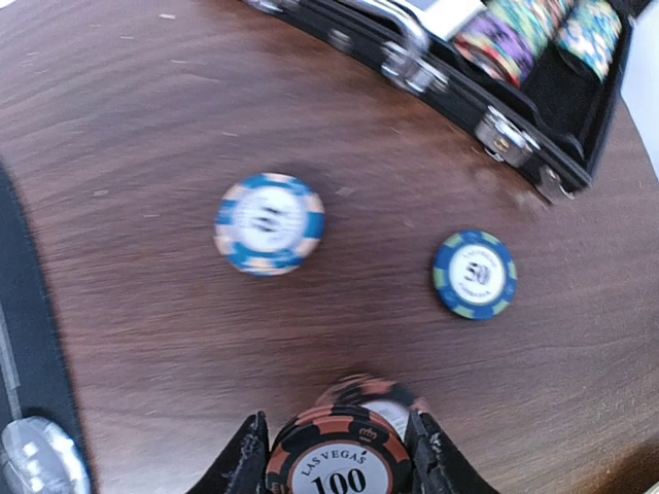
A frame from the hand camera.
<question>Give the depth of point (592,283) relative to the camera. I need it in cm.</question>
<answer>Approximately 15.1 cm.</answer>
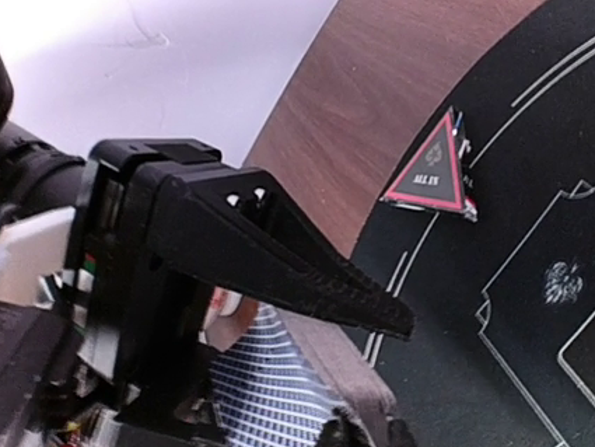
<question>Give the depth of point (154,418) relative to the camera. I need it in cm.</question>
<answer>Approximately 14.4 cm.</answer>
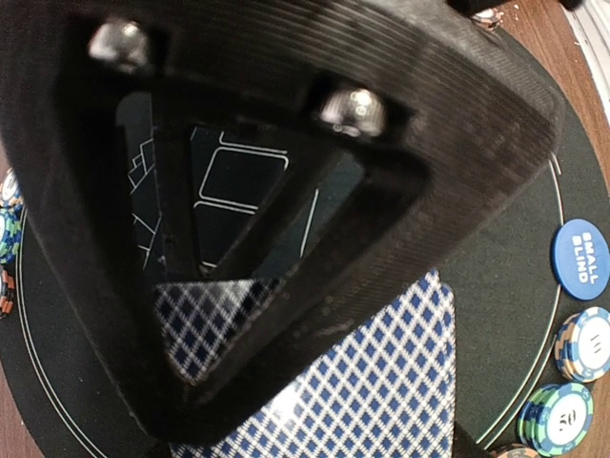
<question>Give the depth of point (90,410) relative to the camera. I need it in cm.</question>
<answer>Approximately 14.4 cm.</answer>
